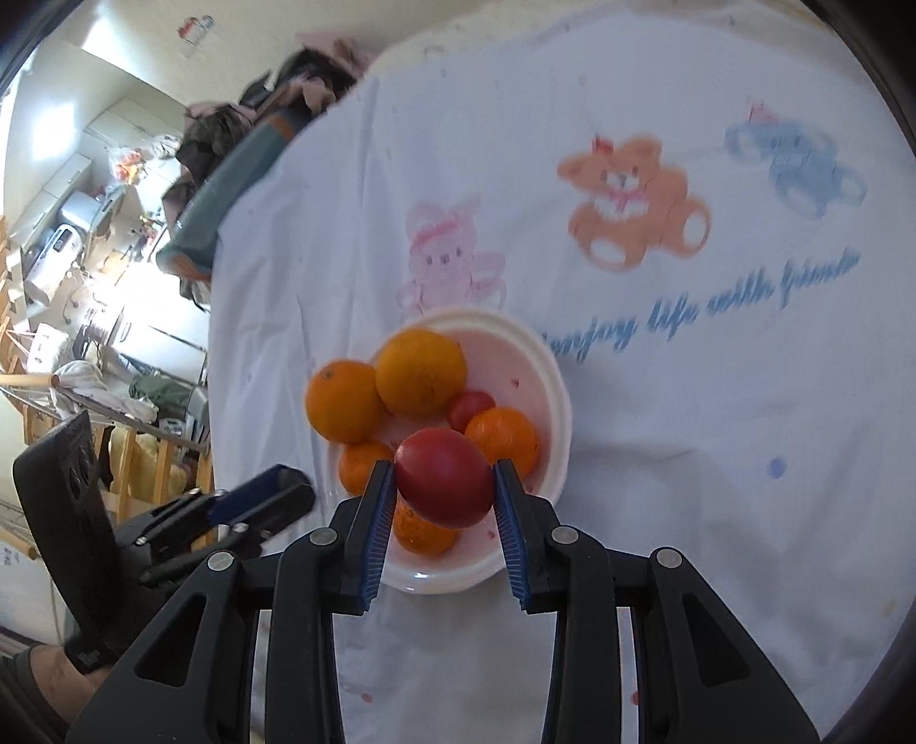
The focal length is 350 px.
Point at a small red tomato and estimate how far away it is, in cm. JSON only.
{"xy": [443, 476], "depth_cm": 10.7}
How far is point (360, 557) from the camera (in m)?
0.07
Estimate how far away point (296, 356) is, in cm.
36.4
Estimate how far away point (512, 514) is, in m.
0.09
